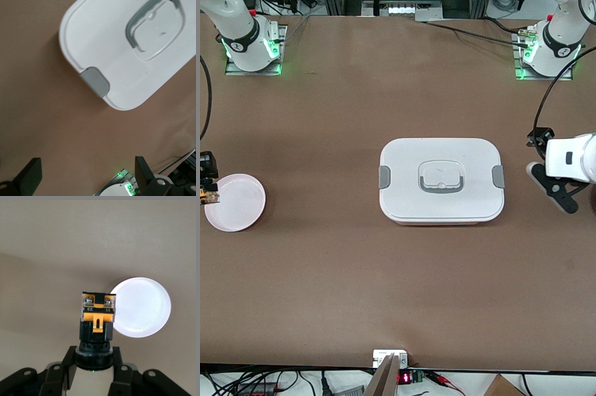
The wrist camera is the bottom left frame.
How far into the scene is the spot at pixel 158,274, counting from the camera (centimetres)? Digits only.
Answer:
43.5
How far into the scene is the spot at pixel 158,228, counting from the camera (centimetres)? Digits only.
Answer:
40.5
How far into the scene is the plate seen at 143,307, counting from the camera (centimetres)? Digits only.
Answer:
45.8
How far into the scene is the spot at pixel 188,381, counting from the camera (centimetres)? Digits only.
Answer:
51.0
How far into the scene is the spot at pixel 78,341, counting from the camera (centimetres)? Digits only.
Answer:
52.7
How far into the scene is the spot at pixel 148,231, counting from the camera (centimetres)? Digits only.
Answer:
41.1
